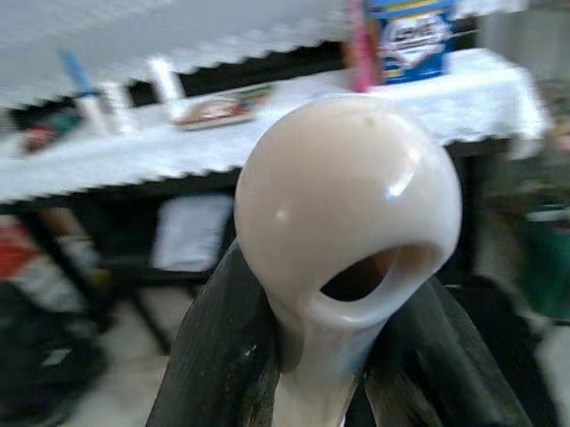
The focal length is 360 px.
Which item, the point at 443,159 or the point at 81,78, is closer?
the point at 443,159

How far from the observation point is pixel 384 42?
0.71 metres

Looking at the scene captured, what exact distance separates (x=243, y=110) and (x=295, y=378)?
0.75 meters

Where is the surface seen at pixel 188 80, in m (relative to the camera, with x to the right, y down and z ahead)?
(-0.278, -0.364, 1.005)

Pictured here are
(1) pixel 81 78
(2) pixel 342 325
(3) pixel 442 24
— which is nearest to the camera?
(2) pixel 342 325

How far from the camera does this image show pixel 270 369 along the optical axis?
0.06 meters

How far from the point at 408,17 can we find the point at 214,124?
17.16 inches

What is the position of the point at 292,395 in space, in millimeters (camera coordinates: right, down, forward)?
(1, 43, 84)

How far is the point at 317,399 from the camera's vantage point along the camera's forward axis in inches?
3.24

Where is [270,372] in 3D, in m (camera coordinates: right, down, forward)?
(-0.003, 0.028, 0.062)

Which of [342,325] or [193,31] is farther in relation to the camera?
[193,31]

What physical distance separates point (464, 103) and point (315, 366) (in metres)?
0.73

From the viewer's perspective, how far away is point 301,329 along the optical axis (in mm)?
60

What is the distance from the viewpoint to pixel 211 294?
0.220ft

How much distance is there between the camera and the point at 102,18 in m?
0.95

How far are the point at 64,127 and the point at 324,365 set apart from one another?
1160 mm

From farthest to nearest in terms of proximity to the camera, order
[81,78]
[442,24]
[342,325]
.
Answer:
1. [81,78]
2. [442,24]
3. [342,325]

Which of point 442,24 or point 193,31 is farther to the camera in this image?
point 193,31

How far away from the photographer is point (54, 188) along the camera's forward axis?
0.93 metres

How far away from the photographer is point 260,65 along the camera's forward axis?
0.96 m

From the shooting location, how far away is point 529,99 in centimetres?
65.8

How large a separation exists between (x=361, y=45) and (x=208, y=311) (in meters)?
0.76
